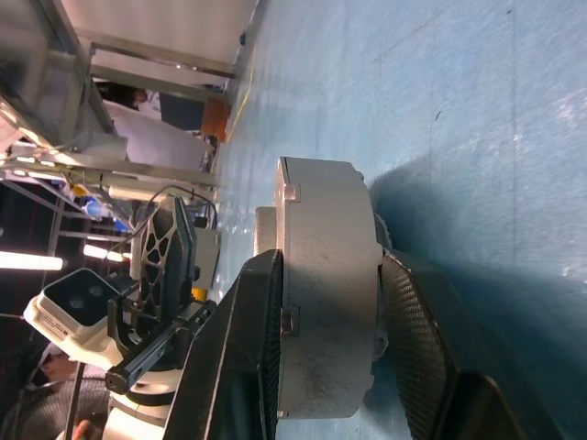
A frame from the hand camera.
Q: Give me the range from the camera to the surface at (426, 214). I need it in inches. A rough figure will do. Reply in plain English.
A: I'd estimate 4in.
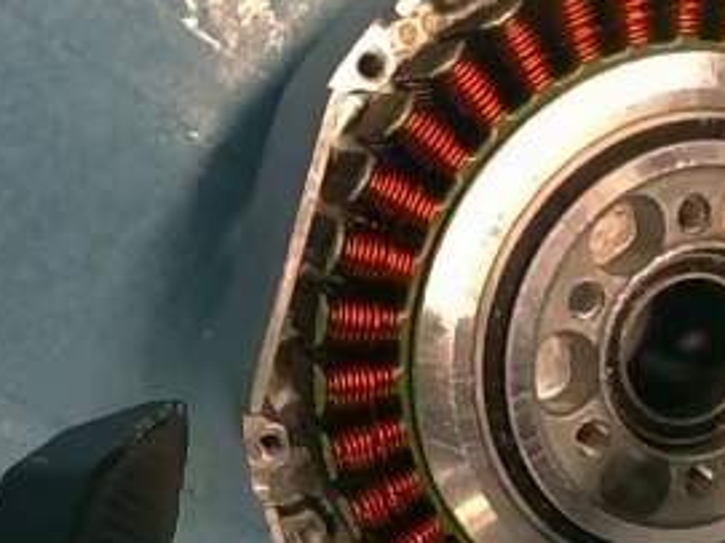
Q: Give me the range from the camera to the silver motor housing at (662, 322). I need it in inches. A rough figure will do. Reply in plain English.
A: I'd estimate 5in.
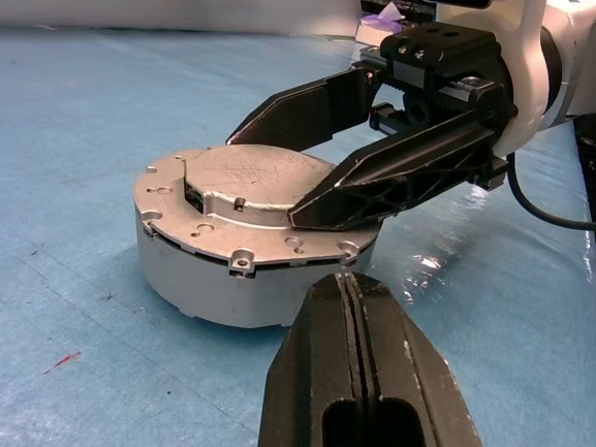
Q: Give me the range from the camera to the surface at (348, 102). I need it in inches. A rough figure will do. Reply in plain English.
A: I'd estimate 7in.
